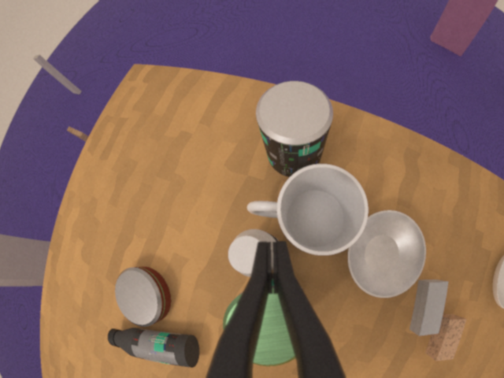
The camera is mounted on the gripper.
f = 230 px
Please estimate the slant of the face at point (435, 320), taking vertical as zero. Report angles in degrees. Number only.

90

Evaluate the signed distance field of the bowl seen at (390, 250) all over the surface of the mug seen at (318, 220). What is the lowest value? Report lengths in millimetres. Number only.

7

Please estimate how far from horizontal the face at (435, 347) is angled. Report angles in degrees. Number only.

89

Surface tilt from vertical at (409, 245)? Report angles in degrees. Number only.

50

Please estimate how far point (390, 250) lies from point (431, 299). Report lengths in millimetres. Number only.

90

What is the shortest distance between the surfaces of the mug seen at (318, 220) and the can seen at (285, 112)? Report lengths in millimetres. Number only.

14

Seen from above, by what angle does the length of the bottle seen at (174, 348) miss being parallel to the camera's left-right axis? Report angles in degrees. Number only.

5

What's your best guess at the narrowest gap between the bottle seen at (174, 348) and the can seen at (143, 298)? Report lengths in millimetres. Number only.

8

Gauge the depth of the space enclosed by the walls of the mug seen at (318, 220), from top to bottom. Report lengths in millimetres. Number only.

79

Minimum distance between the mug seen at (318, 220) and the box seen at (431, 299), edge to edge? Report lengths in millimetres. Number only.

131

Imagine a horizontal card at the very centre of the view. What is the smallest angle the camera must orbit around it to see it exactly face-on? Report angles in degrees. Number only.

17

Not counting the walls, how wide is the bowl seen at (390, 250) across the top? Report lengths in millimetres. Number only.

102

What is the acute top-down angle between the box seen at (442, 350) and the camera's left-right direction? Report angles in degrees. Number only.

75

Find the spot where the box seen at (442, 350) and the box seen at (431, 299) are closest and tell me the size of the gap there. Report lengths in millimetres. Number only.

11

